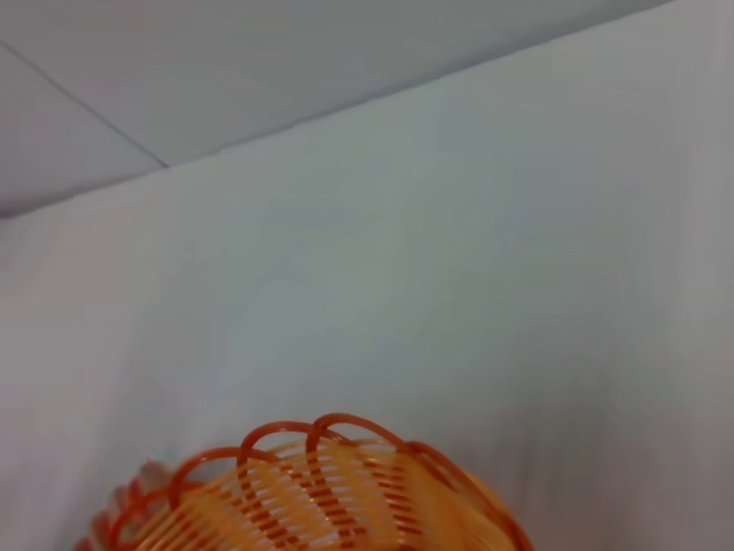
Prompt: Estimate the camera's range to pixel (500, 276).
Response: 306 mm

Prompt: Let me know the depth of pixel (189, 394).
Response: 398 mm

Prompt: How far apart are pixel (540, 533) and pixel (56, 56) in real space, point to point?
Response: 409 mm

